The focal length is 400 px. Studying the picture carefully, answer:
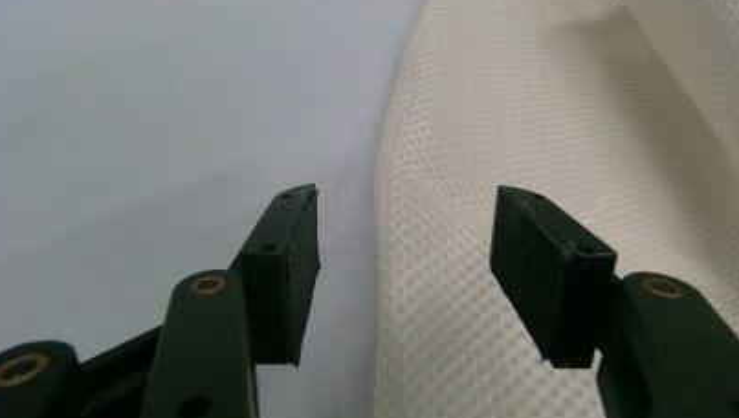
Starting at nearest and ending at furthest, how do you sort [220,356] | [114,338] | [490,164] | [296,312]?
1. [220,356]
2. [296,312]
3. [114,338]
4. [490,164]

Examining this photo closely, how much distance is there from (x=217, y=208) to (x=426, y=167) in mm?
85

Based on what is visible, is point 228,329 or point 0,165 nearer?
point 228,329

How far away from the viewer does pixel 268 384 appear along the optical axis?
129mm

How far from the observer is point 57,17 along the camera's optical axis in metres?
0.150

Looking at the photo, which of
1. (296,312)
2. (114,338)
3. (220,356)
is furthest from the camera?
(114,338)

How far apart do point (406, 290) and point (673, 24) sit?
0.193 metres

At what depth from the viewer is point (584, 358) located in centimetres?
7.9

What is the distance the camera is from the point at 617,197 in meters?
0.203

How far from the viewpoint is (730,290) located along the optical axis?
0.656 ft

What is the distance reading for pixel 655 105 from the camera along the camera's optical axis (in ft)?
0.769

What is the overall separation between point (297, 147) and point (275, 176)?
16mm

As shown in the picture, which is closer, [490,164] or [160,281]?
[160,281]

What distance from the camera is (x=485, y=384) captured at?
0.137m

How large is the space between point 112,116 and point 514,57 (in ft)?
0.633

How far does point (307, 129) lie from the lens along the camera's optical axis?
0.164 meters

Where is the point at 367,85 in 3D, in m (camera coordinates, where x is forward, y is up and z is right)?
(0.181, 0.056, -0.001)

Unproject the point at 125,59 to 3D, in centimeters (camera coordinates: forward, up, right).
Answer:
(15.2, 5.7, -9.4)

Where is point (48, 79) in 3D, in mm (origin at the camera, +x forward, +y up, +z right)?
(142, 47, -115)

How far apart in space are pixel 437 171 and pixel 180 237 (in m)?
0.103

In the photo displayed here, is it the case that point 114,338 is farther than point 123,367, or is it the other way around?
point 114,338

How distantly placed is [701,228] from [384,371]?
19.1 centimetres

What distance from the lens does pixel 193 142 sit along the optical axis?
0.487 feet
